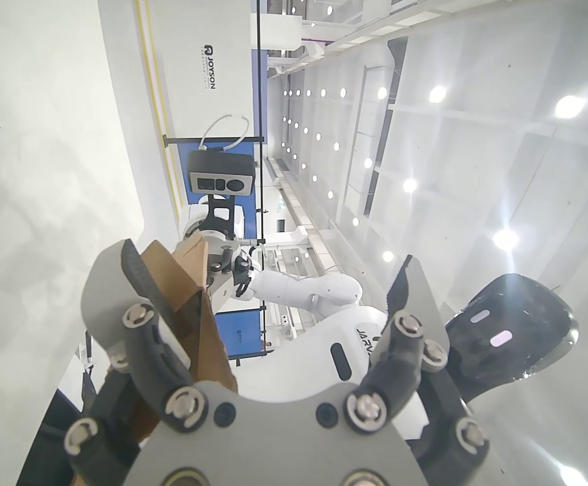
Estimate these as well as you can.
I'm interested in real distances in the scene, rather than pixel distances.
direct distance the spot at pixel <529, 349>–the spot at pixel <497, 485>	5.93 meters.
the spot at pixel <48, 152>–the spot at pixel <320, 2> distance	8.59 meters.
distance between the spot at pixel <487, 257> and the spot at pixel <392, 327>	5.06 meters.
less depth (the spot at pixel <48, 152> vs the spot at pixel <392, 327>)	The spot at pixel <392, 327>.
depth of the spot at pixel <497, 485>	3.63 meters.
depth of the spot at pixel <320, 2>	6.11 meters.
